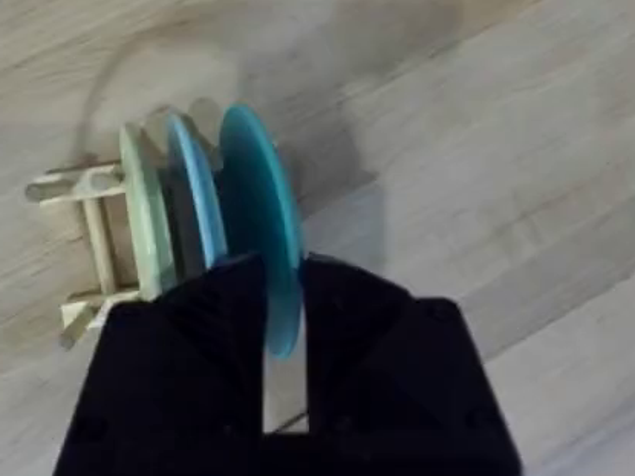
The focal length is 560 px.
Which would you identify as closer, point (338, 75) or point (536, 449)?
point (338, 75)

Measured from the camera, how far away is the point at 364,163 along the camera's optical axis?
1.081ft

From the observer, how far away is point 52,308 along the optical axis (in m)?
0.299

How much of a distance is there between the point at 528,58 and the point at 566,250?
0.399 ft

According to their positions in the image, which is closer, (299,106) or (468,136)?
(299,106)

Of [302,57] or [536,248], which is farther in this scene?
[536,248]

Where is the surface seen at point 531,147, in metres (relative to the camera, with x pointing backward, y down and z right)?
(-0.353, -0.056, 0.131)

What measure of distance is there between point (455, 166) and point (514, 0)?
0.104m

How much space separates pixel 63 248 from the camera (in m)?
0.297

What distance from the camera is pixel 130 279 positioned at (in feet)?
0.998

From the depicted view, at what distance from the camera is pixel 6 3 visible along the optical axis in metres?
0.277

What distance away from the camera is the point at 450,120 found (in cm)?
33.9

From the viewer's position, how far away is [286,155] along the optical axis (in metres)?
0.319

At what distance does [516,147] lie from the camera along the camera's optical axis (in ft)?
1.149

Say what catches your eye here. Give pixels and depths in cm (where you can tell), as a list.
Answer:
- cream plate (146,211)
- dish rack (97,236): 29.5 cm
- bright cyan-blue plate (263,222)
- pale blue plate (198,190)

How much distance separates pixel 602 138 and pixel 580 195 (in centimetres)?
3.8

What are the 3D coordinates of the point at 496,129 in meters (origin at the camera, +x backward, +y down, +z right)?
(-0.346, -0.066, 0.108)
